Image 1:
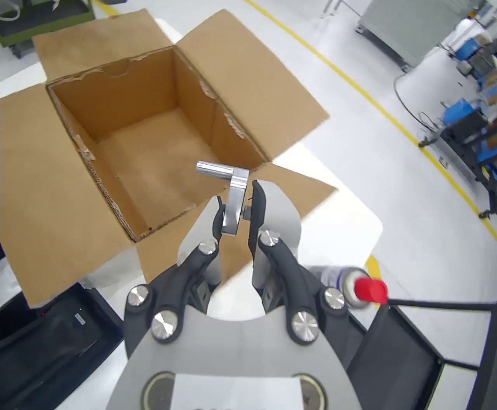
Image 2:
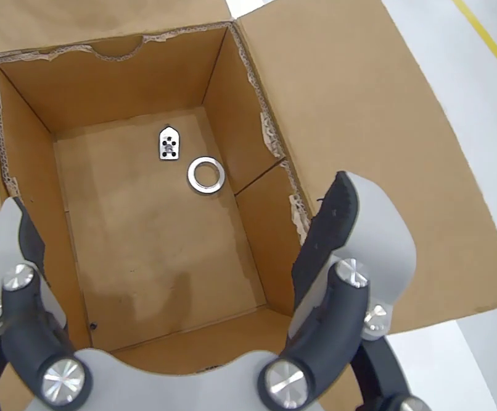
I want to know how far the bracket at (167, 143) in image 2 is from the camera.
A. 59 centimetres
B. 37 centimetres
B
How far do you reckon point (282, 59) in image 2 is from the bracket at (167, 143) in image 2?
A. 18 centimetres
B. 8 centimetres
A
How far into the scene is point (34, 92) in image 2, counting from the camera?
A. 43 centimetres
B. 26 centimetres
B
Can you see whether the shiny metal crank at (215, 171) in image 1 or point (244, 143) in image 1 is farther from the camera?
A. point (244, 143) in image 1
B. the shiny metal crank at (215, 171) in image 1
A
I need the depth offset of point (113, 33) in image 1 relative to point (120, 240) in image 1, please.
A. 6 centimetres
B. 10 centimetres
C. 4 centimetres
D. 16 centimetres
B
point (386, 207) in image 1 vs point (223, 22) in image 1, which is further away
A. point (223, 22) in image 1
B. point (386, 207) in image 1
B
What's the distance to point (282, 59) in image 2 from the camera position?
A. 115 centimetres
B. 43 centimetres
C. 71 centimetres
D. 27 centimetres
D
